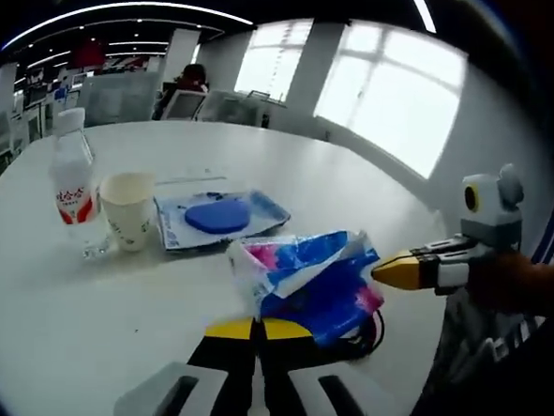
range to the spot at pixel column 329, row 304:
12.7 cm
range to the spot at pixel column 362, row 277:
14.8 cm
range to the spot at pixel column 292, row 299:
11.6 cm
